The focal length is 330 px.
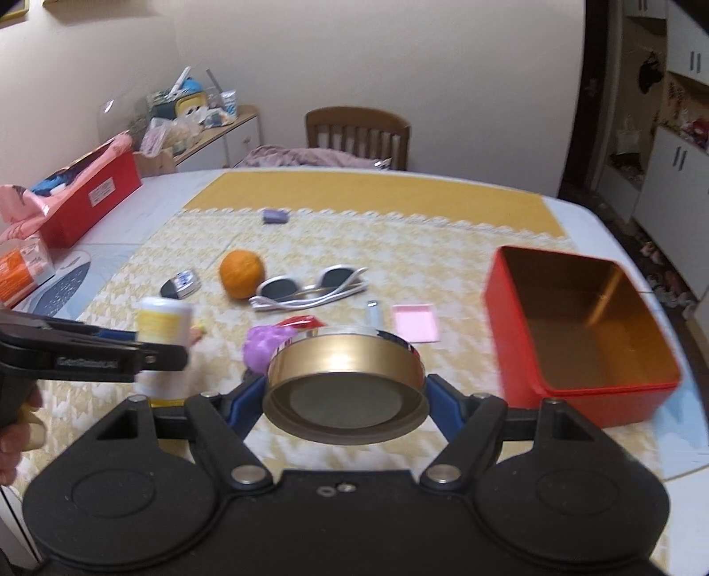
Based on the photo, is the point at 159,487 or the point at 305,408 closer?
the point at 159,487

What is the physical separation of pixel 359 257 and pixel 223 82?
3.935 feet

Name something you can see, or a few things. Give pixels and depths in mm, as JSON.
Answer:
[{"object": "open red rectangular box", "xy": [581, 328], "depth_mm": 314}, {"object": "round gold metal tin", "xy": [347, 383], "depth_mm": 119}]

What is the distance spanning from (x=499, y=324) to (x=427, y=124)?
1101 millimetres

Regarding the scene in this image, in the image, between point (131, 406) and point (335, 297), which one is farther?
point (335, 297)

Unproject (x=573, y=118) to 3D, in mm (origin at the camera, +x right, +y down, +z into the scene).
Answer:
(913, -746, 942)

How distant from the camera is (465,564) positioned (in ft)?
0.114

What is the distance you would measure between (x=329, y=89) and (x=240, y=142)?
15.50 inches

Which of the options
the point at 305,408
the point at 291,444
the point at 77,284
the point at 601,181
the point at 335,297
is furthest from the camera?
the point at 601,181

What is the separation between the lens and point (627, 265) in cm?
40.7

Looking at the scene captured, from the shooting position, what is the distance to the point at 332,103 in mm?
1113

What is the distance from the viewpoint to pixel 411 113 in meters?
1.098

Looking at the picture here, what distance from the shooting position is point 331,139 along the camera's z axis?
46.94 inches

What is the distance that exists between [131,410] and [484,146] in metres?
1.380

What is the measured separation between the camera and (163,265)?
423mm

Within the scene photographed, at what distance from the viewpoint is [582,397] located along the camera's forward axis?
18.9cm

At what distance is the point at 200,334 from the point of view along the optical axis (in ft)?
1.071

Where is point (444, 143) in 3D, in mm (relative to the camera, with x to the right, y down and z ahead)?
(383, -626, 1156)
